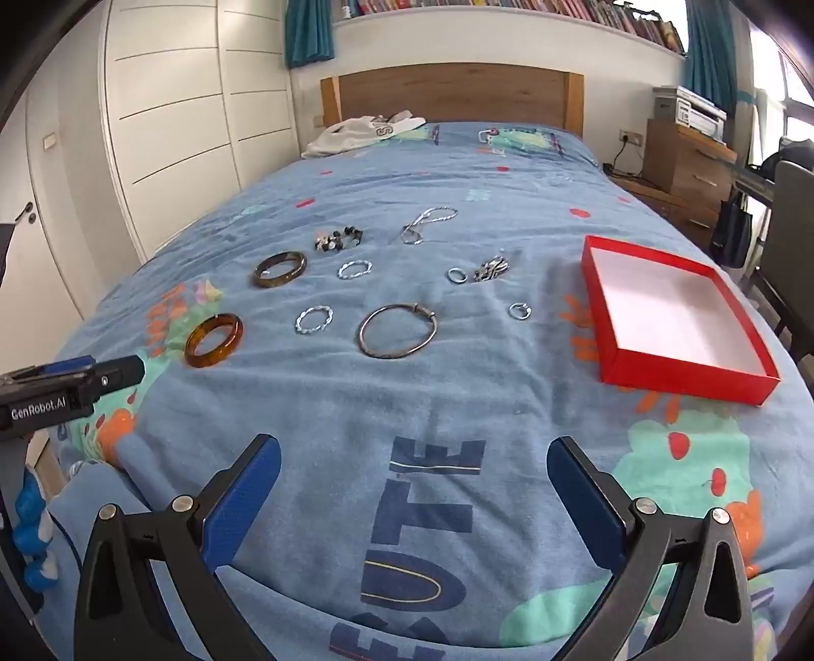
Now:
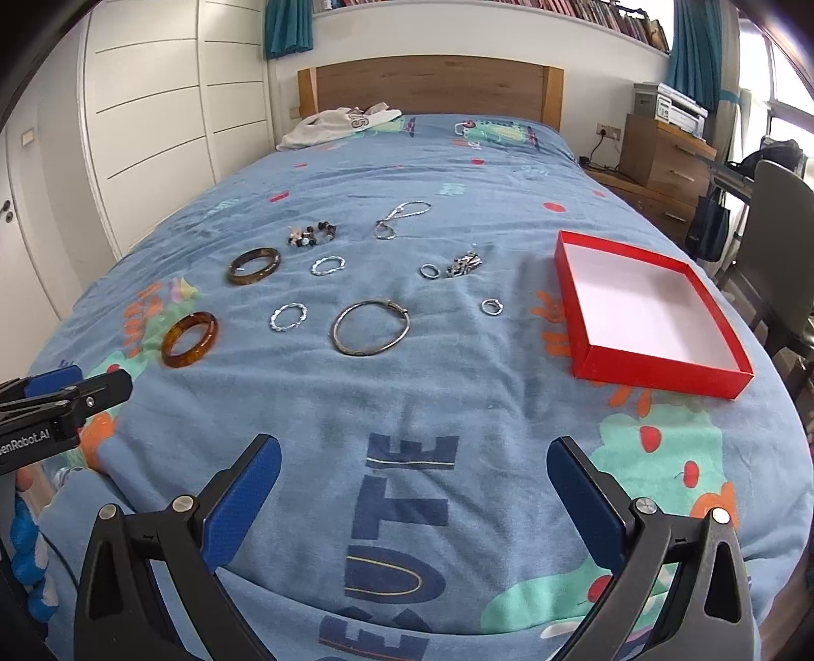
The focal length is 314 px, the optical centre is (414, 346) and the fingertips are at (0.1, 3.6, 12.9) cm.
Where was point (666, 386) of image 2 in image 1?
[694, 392]
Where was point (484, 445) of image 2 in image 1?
[511, 451]
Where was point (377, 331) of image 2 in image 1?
[403, 334]
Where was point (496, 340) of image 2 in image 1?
[524, 344]
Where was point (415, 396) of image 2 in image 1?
[441, 400]
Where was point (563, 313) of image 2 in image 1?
[591, 318]
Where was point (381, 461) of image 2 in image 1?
[405, 466]
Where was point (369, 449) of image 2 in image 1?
[393, 453]
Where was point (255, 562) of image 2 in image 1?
[268, 563]
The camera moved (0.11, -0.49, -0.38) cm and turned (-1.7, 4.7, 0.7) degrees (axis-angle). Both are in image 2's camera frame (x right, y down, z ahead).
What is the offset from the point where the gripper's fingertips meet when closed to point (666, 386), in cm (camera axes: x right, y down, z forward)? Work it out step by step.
In image 1: (694, 392)
Lens distortion: too large to triangulate
Depth ≈ 20.6 cm
Right of the camera ≈ 21.9 cm
Down from the camera ≈ 3.5 cm
From the fingertips = (right, down, depth) − fingertips = (21.9, 3.5, 20.6) − (0.1, 3.6, 12.9) = (21.8, -0.1, 7.7) cm
Between the fingers? no
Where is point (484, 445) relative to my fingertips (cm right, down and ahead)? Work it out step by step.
In image 1: (511, 451)
Lens distortion: small
Without the rotation = (511, 451) rotated by (1.7, -4.7, -0.7) degrees = (484, 438)
Disparity in y = 438 − 445 = -7 px, too small to triangulate
Depth ≈ 19.4 cm
Right of the camera ≈ 4.5 cm
Down from the camera ≈ 6.4 cm
From the fingertips = (right, down, depth) − fingertips = (4.5, 6.4, 19.4) − (0.1, 3.6, 12.9) = (4.4, 2.8, 6.5) cm
Between the fingers? no
